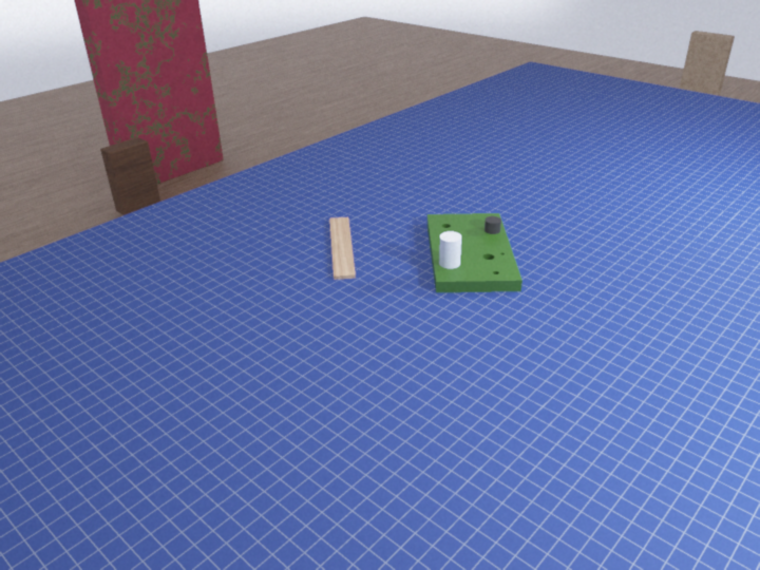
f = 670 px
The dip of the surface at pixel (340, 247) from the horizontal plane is 0 deg.
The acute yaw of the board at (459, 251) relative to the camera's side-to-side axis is 90 deg.
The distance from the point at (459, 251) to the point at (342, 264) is 16.1 cm.
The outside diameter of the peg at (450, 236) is 2.7 cm.
